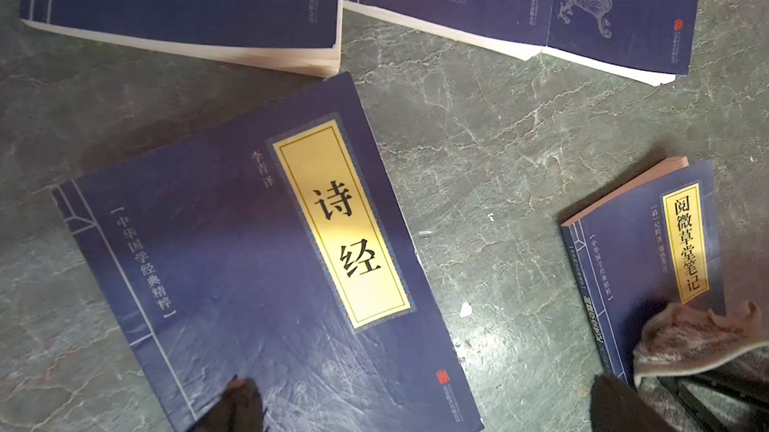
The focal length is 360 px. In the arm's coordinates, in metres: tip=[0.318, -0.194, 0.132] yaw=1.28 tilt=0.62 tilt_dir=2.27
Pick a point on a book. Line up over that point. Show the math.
Book: pixel (244, 241)
Going straight down, the gripper lands at: (364, 310)
Gap right in the picture ≈ -0.052 m
Gap up in the picture ≈ 0.034 m
Picture right, in the arm's axes = (cos(yaw), sin(yaw)) = (cos(1.28), sin(1.28)) = (0.287, 0.958)
Picture up, in the arm's axes = (-sin(yaw), cos(yaw)) = (-0.958, 0.287)
Move = gap right * picture right + gap up * picture up = -0.052 * (0.287, 0.958) + 0.034 * (-0.958, 0.287) = (-0.047, -0.040) m
Target = tip + move = (0.318, -0.194) + (-0.047, -0.040) = (0.271, -0.234) m
Length of the move = sqrt((-0.047)^2 + (-0.040)^2) = 0.062 m
Lined up before the move (within 0.02 m)? 0.062 >= 0.02, so no
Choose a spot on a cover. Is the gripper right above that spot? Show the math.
Cover: pixel (642, 247)
Going straight down, the gripper lands at: (364, 310)
Gap right in the picture ≈ 0.220 m
Gap up in the picture ≈ 0.016 m
Picture right, in the arm's axes = (cos(yaw), sin(yaw)) = (cos(1.28), sin(1.28)) = (0.287, 0.958)
Picture up, in the arm's axes = (-sin(yaw), cos(yaw)) = (-0.958, 0.287)
Move = gap right * picture right + gap up * picture up = 0.220 * (0.287, 0.958) + 0.016 * (-0.958, 0.287) = (0.048, 0.215) m
Target = tip + move = (0.318, -0.194) + (0.048, 0.215) = (0.366, 0.021) m
Length of the move = sqrt(0.048^2 + 0.215^2) = 0.220 m
Lined up (within 0.02 m)? 0.220 >= 0.02, so no
